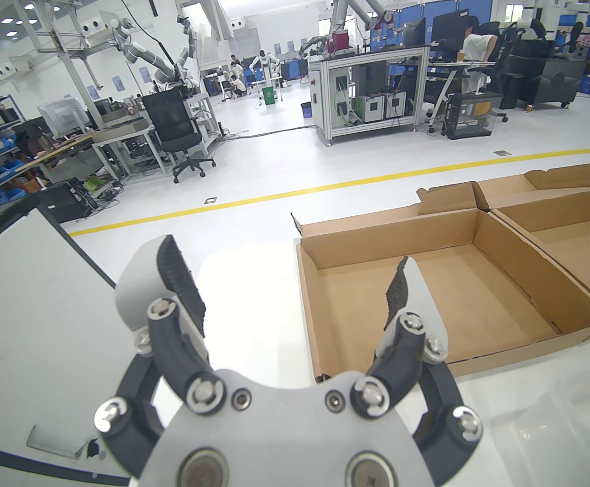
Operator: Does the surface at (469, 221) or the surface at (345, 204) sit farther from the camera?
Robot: surface at (345, 204)
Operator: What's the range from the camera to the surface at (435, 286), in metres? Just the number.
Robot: 0.34
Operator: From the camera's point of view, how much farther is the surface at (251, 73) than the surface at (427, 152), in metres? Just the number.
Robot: 3.32
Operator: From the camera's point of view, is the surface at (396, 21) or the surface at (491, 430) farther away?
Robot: surface at (396, 21)
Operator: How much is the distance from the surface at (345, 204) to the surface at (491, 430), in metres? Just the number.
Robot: 1.77
